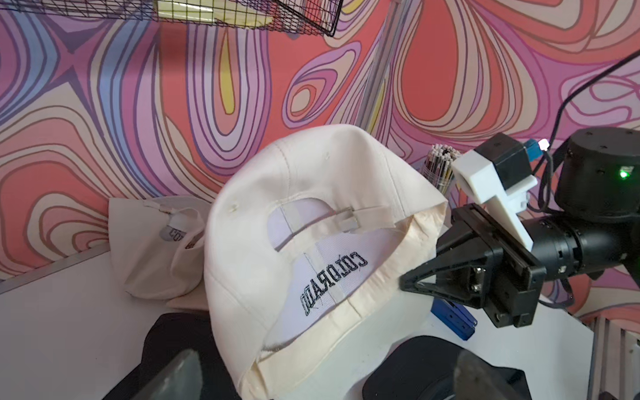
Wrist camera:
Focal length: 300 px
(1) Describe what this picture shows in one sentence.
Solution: A black robot gripper holds a cream cap by its edge, with its inside and some backwards lettering showing, above a white table with other caps on it, in front of a brightly swirled wall.
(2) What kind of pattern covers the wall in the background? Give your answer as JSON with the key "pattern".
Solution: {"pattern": "colourful psychedelic swirls and loops"}
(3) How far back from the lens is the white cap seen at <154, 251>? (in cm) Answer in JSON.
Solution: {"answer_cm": 50.1}
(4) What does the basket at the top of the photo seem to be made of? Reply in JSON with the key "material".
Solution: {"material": "metal wire"}
